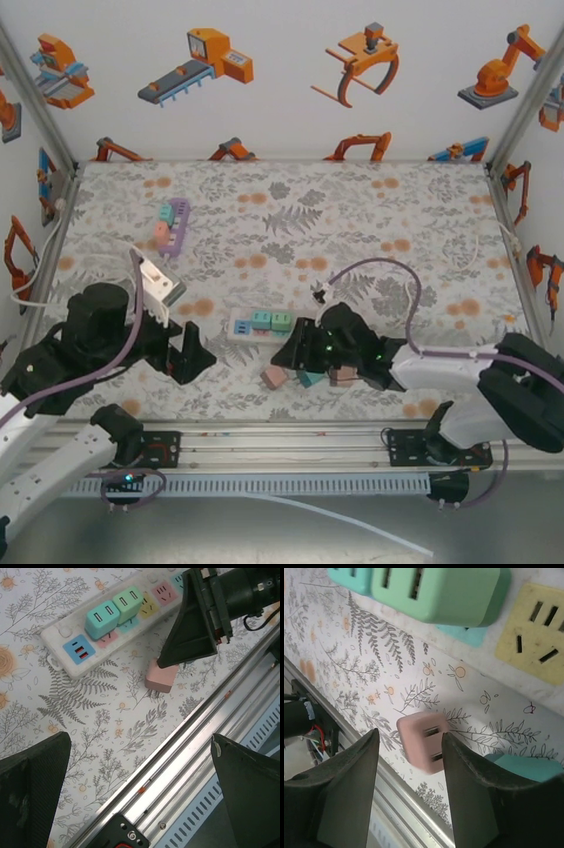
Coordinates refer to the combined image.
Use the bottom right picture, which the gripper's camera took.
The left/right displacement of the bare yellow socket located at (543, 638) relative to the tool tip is 5.6 centimeters to the right.
